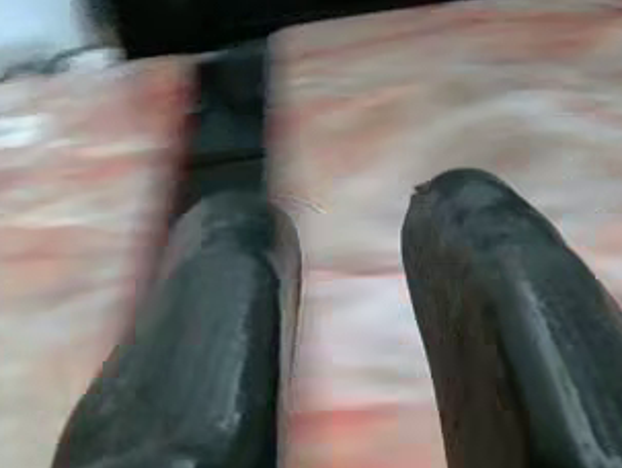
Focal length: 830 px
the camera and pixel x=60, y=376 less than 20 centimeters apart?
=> Nope.
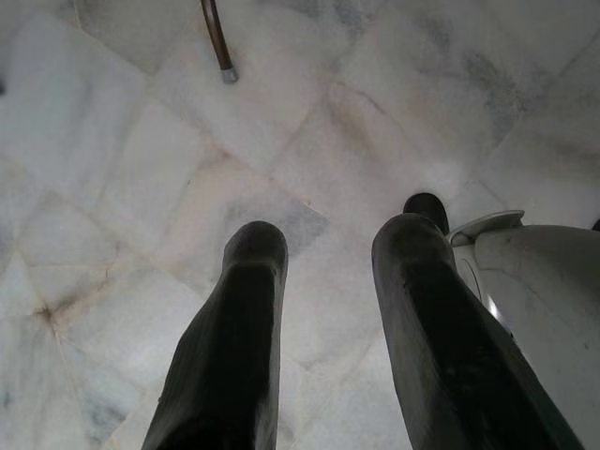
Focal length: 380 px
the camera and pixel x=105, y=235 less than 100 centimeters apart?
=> Yep.
